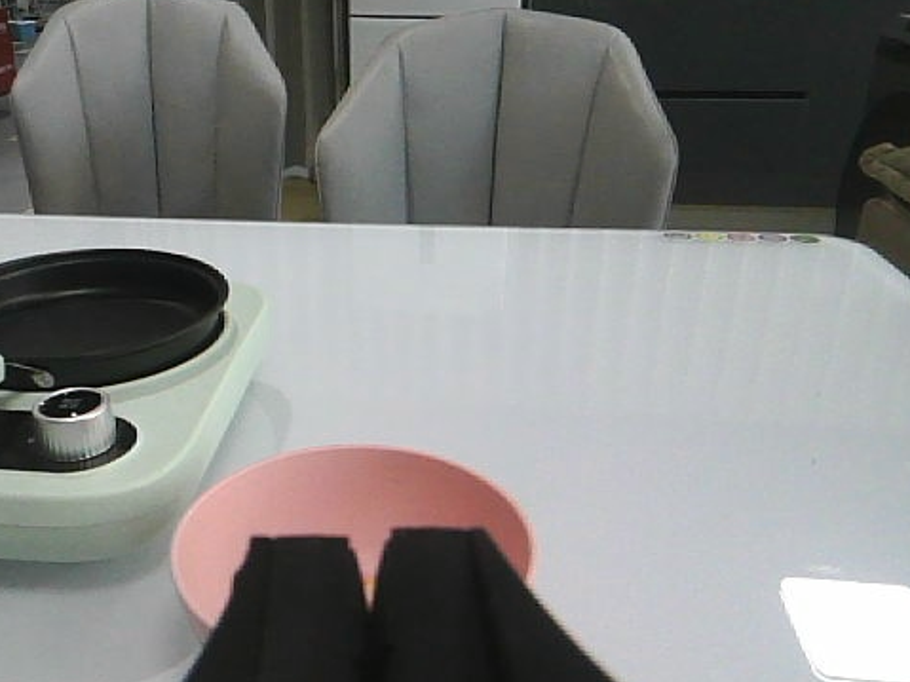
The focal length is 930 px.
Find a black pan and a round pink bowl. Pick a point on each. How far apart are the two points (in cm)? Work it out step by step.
Black pan: pixel (76, 318), depth ~ 54.5 cm
Round pink bowl: pixel (356, 492), depth ~ 39.1 cm
Gap across the image ~ 17.9 cm
Depth gap = 54.5 - 39.1 = 15.4 cm
Straight-line distance = sqrt(gap across the image**2 + depth gap**2) = sqrt(17.9**2 + 15.4**2) = 23.6 cm
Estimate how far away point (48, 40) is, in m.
1.692
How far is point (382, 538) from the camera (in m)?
0.386
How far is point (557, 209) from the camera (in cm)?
130.1
